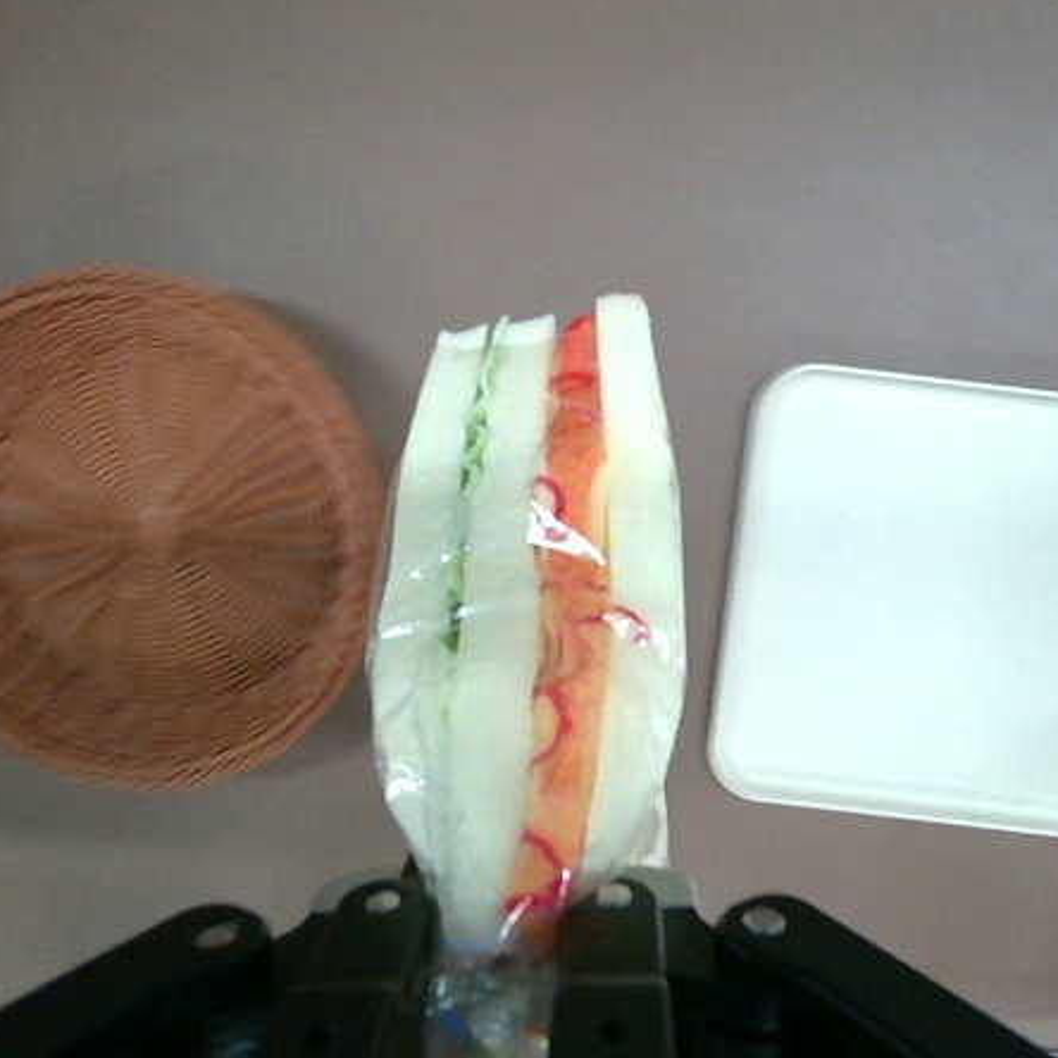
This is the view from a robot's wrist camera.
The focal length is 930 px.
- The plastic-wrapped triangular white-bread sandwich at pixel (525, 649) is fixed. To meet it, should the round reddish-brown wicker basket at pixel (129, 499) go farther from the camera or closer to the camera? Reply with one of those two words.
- Closer.
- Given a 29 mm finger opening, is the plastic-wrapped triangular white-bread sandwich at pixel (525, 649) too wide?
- Yes.
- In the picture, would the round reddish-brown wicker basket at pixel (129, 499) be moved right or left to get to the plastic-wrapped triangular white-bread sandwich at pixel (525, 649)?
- Right.
